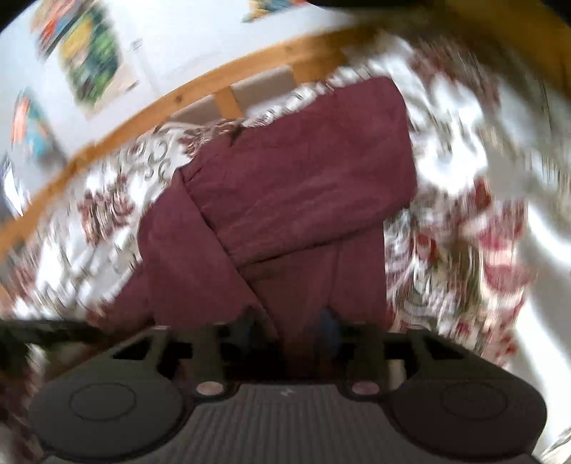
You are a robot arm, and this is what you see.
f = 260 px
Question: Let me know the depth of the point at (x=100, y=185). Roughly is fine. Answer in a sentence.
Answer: In this image, the depth of the point at (x=100, y=185) is roughly 51 cm.

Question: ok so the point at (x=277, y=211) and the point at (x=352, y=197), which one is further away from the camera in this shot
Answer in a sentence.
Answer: Out of the point at (x=277, y=211) and the point at (x=352, y=197), the one further from the camera is the point at (x=277, y=211).

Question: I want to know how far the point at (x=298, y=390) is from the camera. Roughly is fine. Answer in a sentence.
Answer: The camera is separated from the point at (x=298, y=390) by 6 cm.

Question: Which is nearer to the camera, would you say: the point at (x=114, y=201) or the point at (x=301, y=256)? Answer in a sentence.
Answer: For the point at (x=114, y=201) versus the point at (x=301, y=256), closer to the camera is the point at (x=301, y=256).

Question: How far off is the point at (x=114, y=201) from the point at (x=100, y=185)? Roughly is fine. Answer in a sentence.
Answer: The distance from the point at (x=100, y=185) to the point at (x=114, y=201) is 8 cm.

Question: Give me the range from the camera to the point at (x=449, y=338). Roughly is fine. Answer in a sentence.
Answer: The distance from the camera to the point at (x=449, y=338) is 14 cm.

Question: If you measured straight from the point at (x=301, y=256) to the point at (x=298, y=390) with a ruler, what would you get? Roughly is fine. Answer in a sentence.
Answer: The point at (x=298, y=390) lies at a distance from the point at (x=301, y=256) of about 17 cm.

